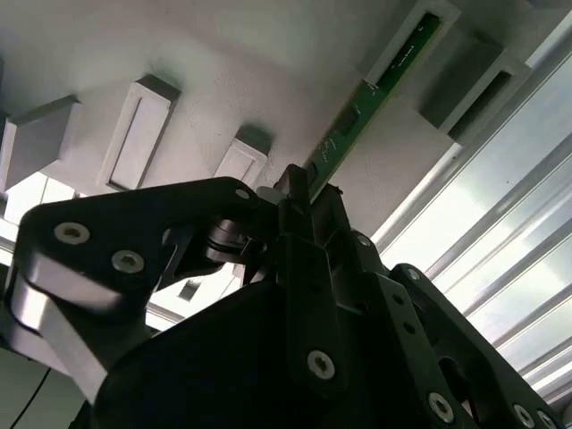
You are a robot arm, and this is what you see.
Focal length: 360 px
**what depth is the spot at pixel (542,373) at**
25.8cm

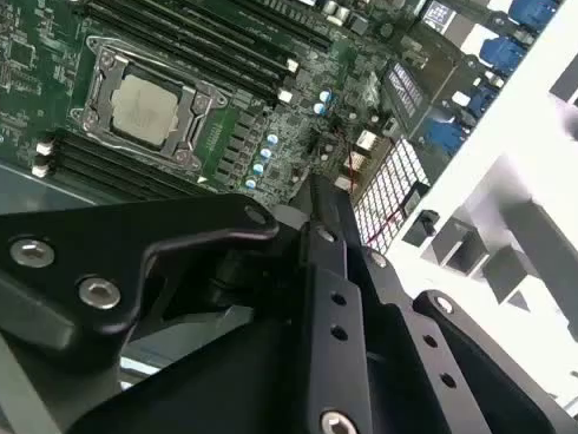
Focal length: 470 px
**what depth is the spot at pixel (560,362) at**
49.1cm

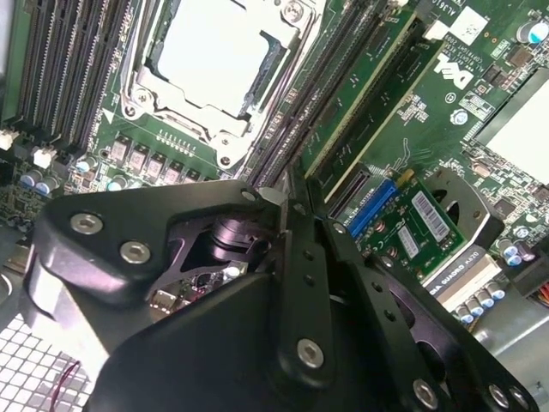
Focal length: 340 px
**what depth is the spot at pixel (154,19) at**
15.2cm

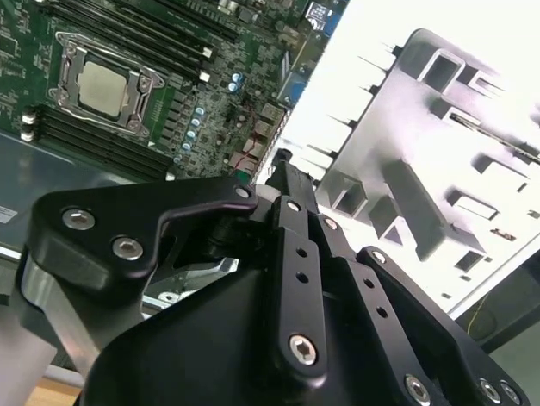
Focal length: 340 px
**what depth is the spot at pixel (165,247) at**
9.7cm

